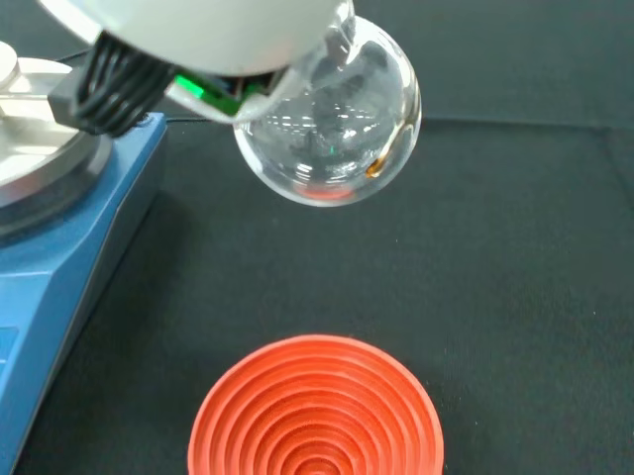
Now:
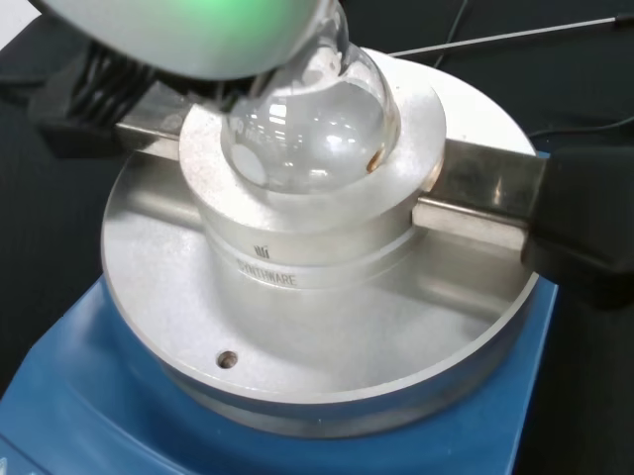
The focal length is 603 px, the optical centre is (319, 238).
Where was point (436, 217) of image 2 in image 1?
[9, 108]
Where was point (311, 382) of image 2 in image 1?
out of view
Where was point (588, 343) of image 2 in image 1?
[188, 230]
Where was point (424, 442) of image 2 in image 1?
[28, 246]
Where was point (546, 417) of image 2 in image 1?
[155, 269]
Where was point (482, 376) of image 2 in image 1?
[62, 205]
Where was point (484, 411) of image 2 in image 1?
[68, 227]
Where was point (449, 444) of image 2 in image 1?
[43, 244]
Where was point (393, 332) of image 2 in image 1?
out of view
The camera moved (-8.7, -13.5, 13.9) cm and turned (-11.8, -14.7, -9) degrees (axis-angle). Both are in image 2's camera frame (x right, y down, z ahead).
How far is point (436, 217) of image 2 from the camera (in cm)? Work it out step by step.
In image 1: (9, 108)
Lens distortion: small
With the camera's turn undone = (9, 108) rotated by (11.8, 14.7, 9) degrees = (203, -47)
Parallax in y = -47 - 217 = -264 px
Pixels from centre = -47 - 238 = -285 px
Depth = (focal length × move down - pixels from centre × move ahead) / parallax = (603 × (-13.5) - (-285) × 13.9) / (-264) = (-8140.5 - (-3961.5)) / (-264) = -4179 / (-264) = 15.8 cm
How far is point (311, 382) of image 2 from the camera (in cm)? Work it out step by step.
In image 1: out of view, so can't triangulate
Depth by eye ≈ 15.6 cm
